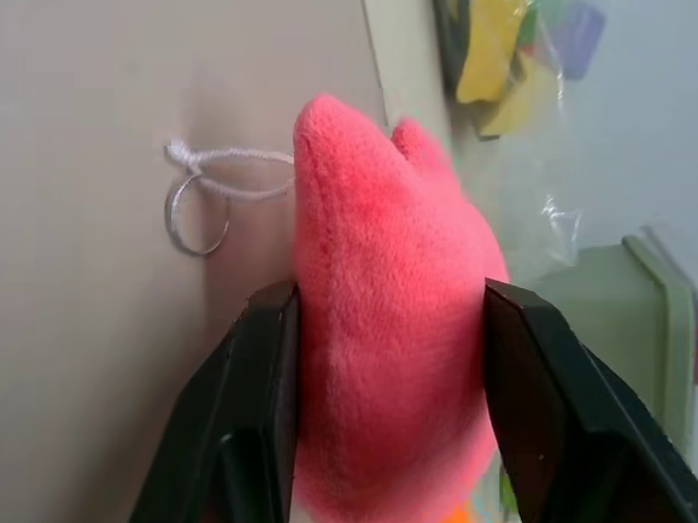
Q1. Give me the range from the camera to the point at column 209, row 175.
A1. 101 mm.

Q2. Camera-wise, the pink toy at column 387, row 357 or the point at column 242, row 236, which is closer?
A2. The pink toy at column 387, row 357.

Q3. Based on this photo, what's the distance between the point at column 455, row 495 and the point at column 157, row 66?
A3. 104 mm.

Q4. Distance of the point at column 455, row 495 from the lens?
A4. 94 mm.

Q5. What depth would a depth sensor at the camera report for the point at column 433, row 328?
A5. 82 mm.

Q6. What's the camera depth reading for the point at column 157, row 66?
A6. 94 mm.

